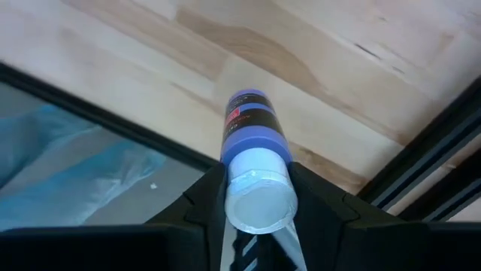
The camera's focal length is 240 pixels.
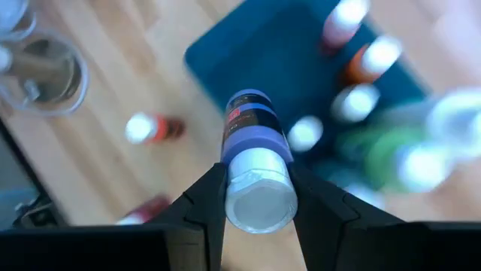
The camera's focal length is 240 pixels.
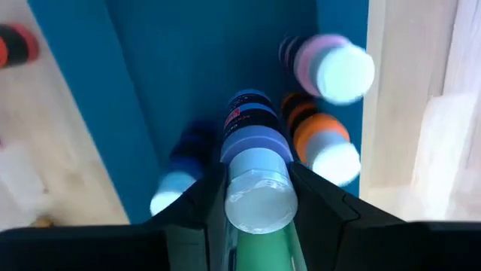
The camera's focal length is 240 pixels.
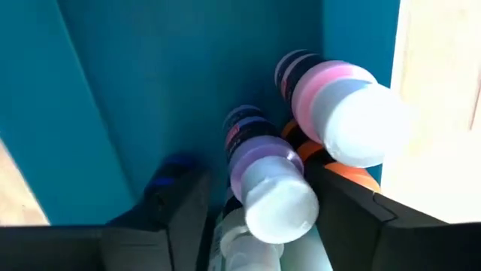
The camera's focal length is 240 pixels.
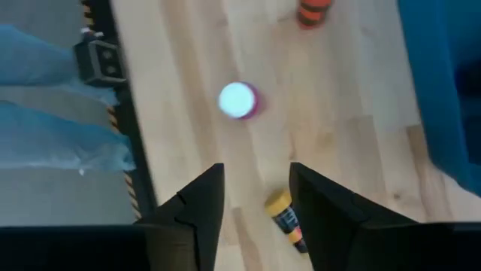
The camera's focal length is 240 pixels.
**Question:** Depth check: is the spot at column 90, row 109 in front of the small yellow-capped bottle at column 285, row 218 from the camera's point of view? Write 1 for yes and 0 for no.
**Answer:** 0

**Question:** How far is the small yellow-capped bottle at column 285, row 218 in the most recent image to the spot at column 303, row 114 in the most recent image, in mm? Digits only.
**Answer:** 115

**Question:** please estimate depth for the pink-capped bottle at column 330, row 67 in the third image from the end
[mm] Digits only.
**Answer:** 115

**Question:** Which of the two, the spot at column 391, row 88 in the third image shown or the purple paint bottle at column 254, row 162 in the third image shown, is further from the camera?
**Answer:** spot at column 391, row 88 in the third image shown

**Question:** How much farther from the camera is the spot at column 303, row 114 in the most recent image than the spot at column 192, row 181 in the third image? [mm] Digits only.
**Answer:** 114

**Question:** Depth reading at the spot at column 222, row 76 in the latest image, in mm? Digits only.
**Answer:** 291

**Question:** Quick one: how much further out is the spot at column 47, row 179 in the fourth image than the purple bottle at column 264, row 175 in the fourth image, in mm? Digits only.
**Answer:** 54

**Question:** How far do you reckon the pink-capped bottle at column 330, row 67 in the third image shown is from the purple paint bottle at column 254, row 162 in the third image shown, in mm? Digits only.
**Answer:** 61

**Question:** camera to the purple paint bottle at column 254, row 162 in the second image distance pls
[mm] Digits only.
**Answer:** 90

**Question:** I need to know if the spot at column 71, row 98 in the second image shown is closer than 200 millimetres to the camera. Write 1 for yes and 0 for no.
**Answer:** 0

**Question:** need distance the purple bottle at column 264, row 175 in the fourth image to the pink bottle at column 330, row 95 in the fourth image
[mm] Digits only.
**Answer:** 36

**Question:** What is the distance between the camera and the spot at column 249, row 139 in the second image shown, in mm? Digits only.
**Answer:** 102

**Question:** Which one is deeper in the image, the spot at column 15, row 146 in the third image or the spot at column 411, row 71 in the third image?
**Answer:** spot at column 15, row 146 in the third image

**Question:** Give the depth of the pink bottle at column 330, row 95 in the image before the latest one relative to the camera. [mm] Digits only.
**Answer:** 85

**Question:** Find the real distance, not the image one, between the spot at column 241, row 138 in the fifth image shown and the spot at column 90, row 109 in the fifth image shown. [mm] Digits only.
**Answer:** 1186

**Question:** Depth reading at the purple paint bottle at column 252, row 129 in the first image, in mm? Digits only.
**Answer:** 107

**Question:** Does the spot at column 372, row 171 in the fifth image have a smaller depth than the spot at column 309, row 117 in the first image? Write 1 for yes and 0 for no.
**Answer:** 0

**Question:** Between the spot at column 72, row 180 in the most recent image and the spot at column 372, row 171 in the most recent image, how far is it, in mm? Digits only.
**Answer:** 1434

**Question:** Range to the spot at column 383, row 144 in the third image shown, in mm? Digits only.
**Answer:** 241

